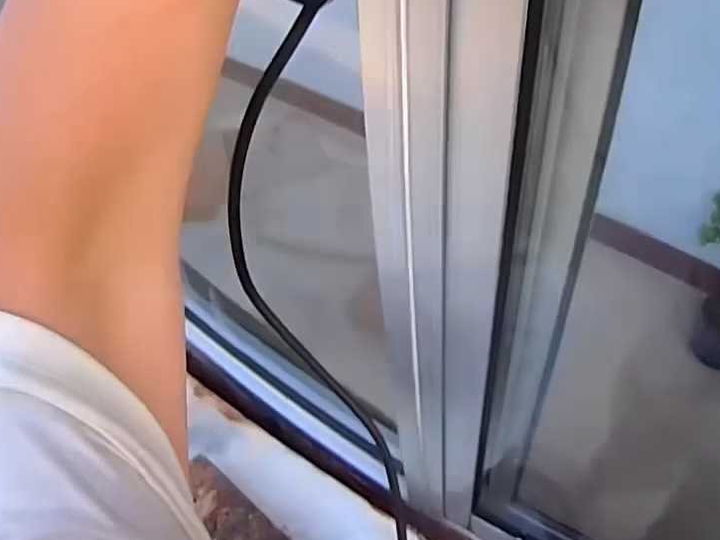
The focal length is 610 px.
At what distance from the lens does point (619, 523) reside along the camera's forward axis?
1190 millimetres

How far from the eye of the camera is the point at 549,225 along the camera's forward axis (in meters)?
0.34

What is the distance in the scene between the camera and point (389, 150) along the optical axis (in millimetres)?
335

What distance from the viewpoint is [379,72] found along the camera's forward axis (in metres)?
0.30

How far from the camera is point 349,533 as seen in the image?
2.425ft

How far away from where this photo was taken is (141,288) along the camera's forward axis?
16.7 cm

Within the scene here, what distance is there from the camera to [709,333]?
1.49 metres

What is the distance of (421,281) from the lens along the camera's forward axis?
0.41 metres
